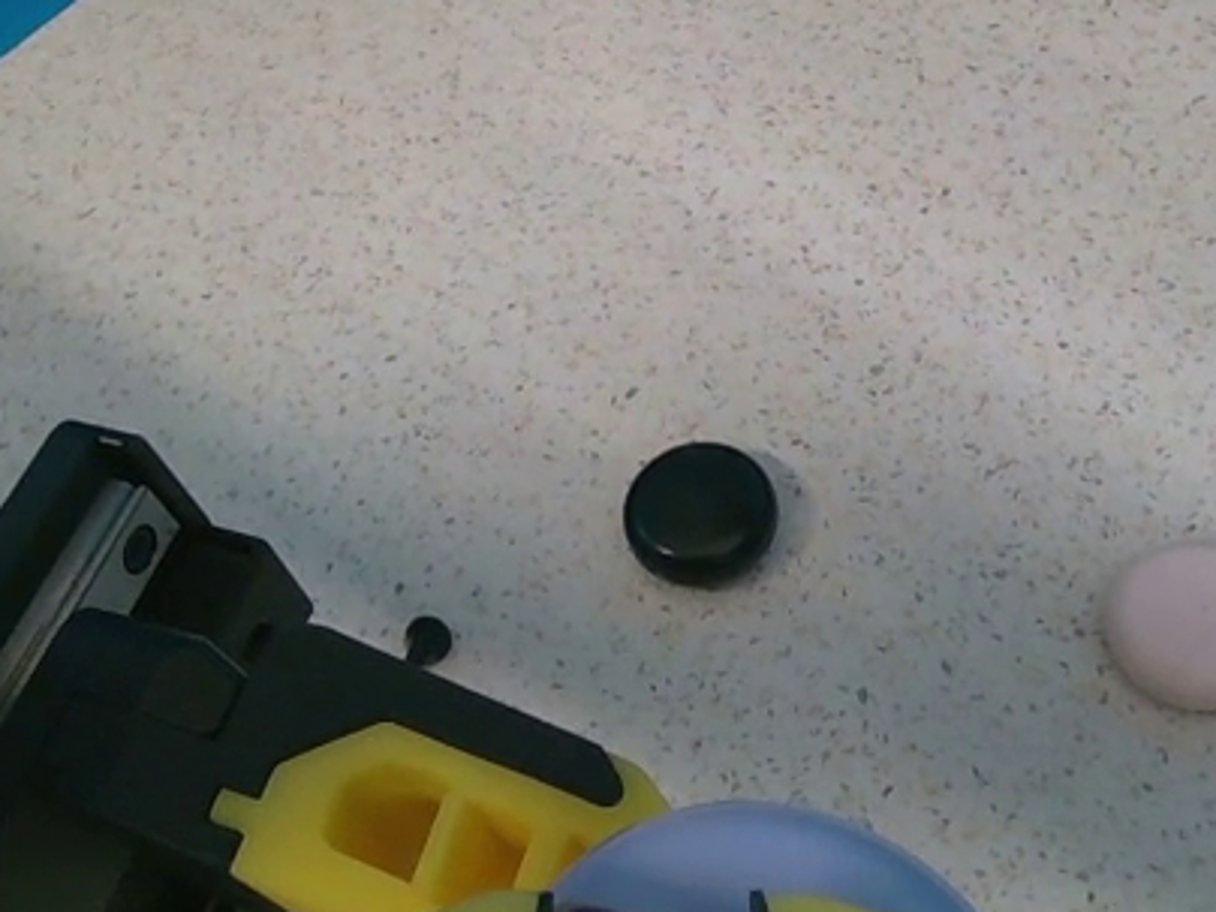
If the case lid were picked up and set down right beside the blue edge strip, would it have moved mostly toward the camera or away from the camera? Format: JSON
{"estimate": "away from the camera"}
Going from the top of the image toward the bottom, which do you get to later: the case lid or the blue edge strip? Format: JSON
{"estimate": "the case lid"}
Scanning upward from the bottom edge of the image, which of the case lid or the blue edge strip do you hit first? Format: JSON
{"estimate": "the case lid"}
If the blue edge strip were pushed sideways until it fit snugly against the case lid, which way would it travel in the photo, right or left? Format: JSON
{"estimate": "right"}
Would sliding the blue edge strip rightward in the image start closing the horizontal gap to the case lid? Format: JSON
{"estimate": "yes"}
